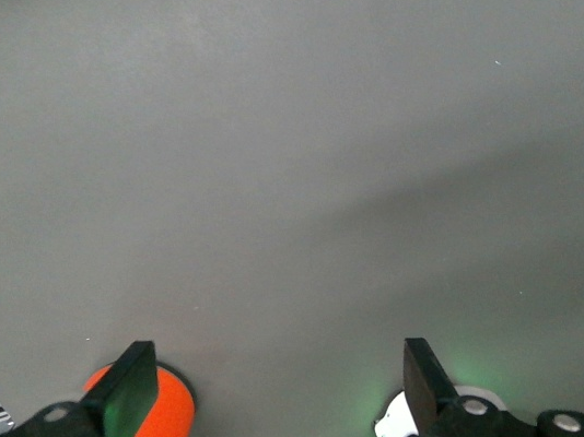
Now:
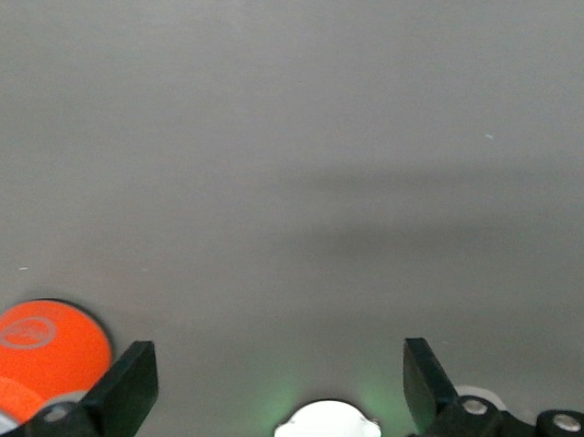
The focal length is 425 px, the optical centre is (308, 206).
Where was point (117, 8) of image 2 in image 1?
[84, 68]
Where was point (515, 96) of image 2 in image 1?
[512, 9]
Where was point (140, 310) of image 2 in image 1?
[205, 347]
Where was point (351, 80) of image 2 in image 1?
[331, 55]
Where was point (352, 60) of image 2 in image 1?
[325, 35]
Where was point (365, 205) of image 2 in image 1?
[390, 177]
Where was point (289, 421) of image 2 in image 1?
[385, 415]
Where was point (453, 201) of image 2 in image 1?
[481, 143]
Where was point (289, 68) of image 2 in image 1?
[265, 66]
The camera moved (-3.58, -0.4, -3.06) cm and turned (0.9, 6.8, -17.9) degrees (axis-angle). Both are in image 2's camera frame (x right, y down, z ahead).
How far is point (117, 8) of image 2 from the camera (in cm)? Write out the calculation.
Same point in image 1: (84, 68)
Lens distortion: small
Without the rotation = (84, 68) rotated by (-0.9, -6.8, 17.9) degrees = (75, -7)
Shift in x = 75 − 117 = -42 px
Pixels from centre = 75 − 308 = -233 px
Depth = (focal length × move right − pixels from centre × move ahead) ÷ shift = (425 × (-3.58) − (-233) × (-3.06)) ÷ (-42) = (-1521.5 − 712.98) ÷ (-42) = -2234.48 ÷ (-42) = 53.2 cm
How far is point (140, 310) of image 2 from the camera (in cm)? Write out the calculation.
Same point in image 1: (205, 347)
Lens distortion: small
Without the rotation = (205, 347) rotated by (-0.9, -6.8, 17.9) degrees = (108, 312)
Shift in x = 108 − 140 = -32 px
Pixels from centre = 108 − 308 = -200 px
Depth = (focal length × move right − pixels from centre × move ahead) ÷ shift = (425 × (-3.58) − (-200) × (-3.06)) ÷ (-32) = (-1521.5 − 612) ÷ (-32) = -2133.5 ÷ (-32) = 66.7 cm
